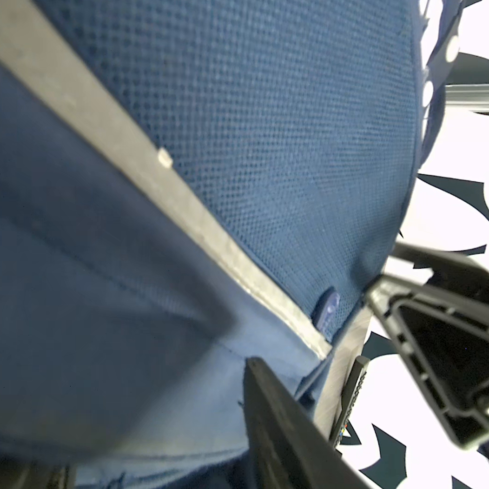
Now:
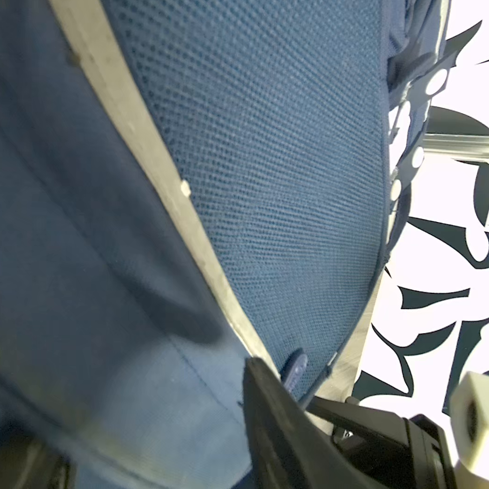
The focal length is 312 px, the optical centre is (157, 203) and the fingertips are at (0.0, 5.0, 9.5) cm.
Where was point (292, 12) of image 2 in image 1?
out of view
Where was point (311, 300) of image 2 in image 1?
[338, 238]
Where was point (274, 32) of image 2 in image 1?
out of view
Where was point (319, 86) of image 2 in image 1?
out of view
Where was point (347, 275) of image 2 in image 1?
[377, 202]
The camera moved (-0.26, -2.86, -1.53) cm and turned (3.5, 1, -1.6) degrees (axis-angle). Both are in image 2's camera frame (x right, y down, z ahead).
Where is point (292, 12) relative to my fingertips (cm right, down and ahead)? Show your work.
Match in image 1: out of view, so can't triangulate
Estimated depth ≈ 8.0 cm
Right of the camera ≈ 3.4 cm
Down from the camera ≈ -4.6 cm
Offset = (right, down, depth) − fingertips = (3.4, -4.6, 8.0) − (0.0, 5.0, 9.5) = (3.4, -9.6, -1.5) cm
Is that point where the fingertips would close? no
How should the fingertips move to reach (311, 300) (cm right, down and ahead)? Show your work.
Match in image 1: (338, 238)
Lens distortion: small, but non-square pixels can throw off triangulation
Estimated depth ≈ 15.4 cm
Right of the camera ≈ 7.6 cm
Down from the camera ≈ 4.5 cm
Offset = (right, down, depth) − fingertips = (7.6, 4.5, 15.4) − (0.0, 5.0, 9.5) = (7.6, -0.5, 5.9) cm
Is that point where the fingertips would close? no
